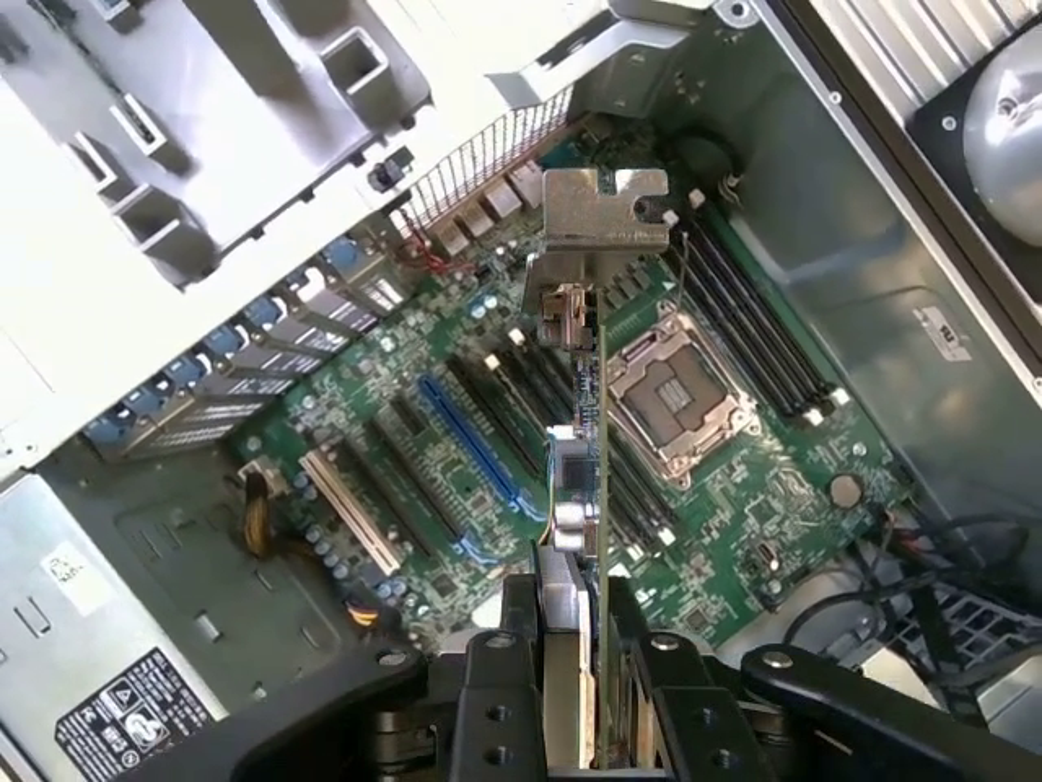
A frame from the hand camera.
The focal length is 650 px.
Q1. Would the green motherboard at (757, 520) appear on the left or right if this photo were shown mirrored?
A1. left

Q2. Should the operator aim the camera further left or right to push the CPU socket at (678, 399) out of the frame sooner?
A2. left

